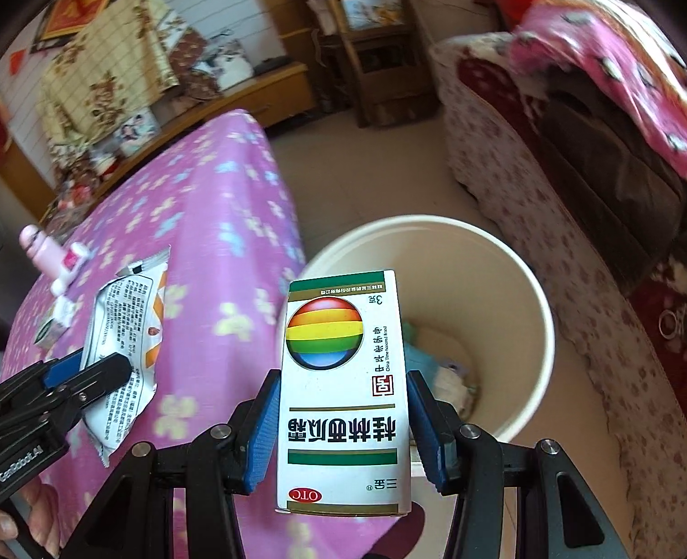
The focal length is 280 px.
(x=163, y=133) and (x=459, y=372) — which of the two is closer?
(x=459, y=372)

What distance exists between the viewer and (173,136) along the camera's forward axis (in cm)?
109.1

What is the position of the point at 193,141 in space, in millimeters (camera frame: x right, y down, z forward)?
(-345, -332, 534)

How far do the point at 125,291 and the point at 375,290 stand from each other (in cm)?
13.7

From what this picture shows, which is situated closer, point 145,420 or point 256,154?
point 145,420

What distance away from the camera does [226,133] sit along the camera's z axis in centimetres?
46.7

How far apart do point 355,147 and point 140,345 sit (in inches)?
48.04

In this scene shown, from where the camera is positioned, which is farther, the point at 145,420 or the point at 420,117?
the point at 420,117

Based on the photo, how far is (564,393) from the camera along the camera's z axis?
1.414ft

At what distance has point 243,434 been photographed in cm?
7.2

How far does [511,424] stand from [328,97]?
174.4 cm

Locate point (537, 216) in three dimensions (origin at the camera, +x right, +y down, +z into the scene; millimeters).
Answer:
(389, -136, 460)

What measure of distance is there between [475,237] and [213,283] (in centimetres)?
26.4

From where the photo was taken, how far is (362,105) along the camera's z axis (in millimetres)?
1142

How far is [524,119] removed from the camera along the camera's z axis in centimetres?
35.7

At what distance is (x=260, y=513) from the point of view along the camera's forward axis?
11.4 centimetres

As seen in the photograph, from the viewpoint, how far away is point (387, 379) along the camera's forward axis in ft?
0.328

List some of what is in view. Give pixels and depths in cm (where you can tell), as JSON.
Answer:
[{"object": "cream trash bin", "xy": [532, 302], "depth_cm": 22.9}, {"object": "covered sofa", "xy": [564, 174], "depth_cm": 29.0}, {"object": "white medicine box", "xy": [344, 384], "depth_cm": 10.1}, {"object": "small white bottle", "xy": [70, 266]}, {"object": "pink bottle", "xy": [36, 252]}, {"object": "sachet", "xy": [123, 342], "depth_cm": 12.0}]
